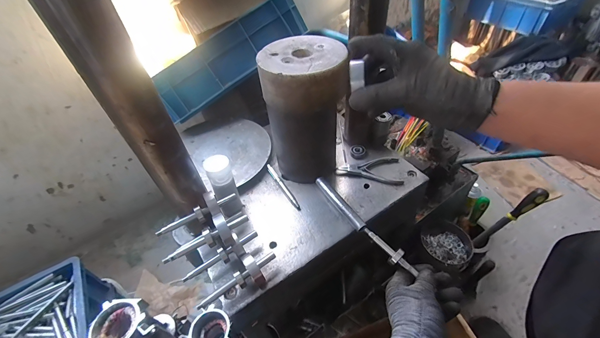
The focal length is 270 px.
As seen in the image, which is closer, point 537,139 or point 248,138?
point 537,139

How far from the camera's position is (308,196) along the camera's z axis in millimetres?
564

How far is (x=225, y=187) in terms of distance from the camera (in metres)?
0.498

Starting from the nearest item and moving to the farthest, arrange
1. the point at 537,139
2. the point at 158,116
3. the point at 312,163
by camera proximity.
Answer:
the point at 537,139
the point at 158,116
the point at 312,163

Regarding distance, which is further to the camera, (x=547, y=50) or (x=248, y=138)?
(x=547, y=50)

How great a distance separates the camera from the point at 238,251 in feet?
1.459

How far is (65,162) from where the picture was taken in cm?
87.1

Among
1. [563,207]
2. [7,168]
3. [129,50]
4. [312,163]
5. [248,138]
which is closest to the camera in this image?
[129,50]

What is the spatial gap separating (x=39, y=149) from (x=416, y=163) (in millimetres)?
1082

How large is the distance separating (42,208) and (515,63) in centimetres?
179.3

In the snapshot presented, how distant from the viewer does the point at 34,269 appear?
98.5cm

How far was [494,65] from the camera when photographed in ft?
3.639

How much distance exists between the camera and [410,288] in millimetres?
374

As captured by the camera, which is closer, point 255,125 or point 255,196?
point 255,196

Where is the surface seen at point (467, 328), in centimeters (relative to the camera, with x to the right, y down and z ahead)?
(35.9, 34.1, 58.8)

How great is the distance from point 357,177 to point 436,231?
357 millimetres

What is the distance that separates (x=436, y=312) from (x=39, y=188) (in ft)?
3.708

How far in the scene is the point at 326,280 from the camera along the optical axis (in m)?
0.785

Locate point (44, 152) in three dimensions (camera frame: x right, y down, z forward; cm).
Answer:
(-76.4, -4.8, 82.3)

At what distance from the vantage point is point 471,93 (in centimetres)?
28.4

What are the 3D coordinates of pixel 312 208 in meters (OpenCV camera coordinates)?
(0.024, 0.077, 0.542)

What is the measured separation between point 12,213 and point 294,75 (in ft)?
3.442

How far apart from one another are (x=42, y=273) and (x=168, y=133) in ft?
2.038
